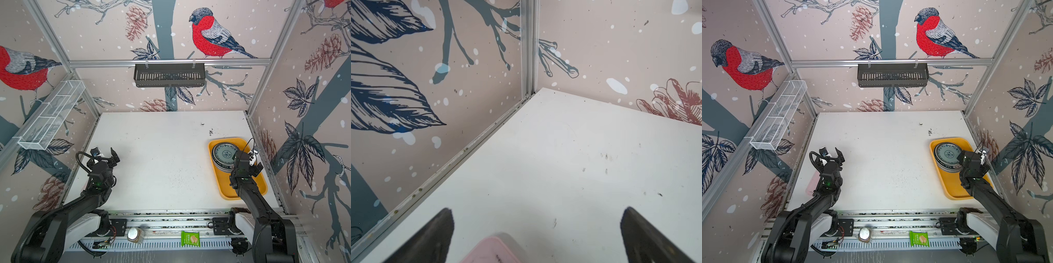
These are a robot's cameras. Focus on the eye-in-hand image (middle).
Tell me how to nudge the arm so it's aiming right at the pink tray located at <491, 258>. Tell me briefly.
1.8 inches to the left and 4.5 inches down, roughly.
What's the along-axis gap between the gripper tips and the pink tray located at <491, 258>? Answer in a sentence.
It's 1.5 inches.
